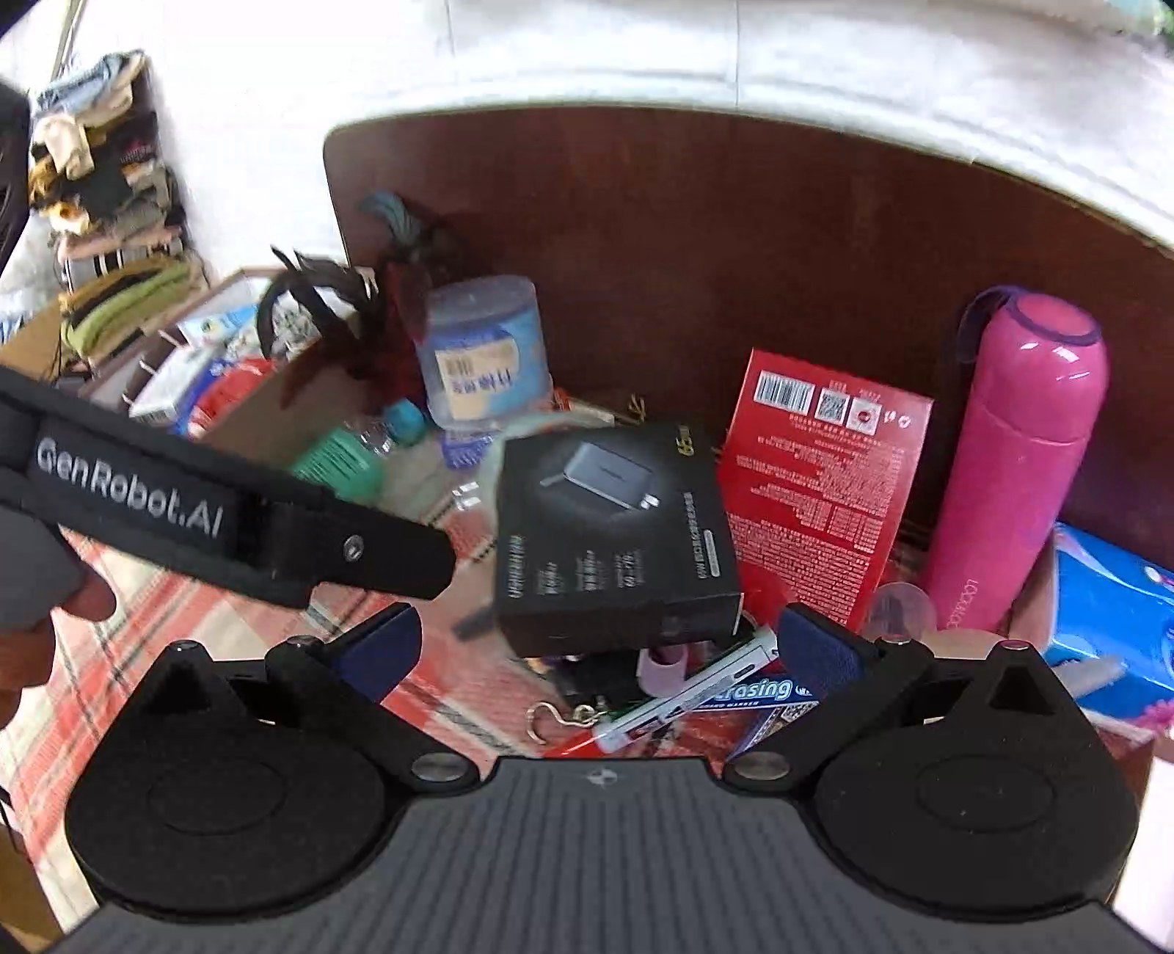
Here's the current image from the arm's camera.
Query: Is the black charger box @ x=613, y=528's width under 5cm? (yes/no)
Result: no
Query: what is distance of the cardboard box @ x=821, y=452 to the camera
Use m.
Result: ~0.263m
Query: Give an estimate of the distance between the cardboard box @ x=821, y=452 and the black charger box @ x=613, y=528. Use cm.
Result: ~11.5cm
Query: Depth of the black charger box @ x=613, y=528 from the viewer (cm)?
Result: ~23.4cm
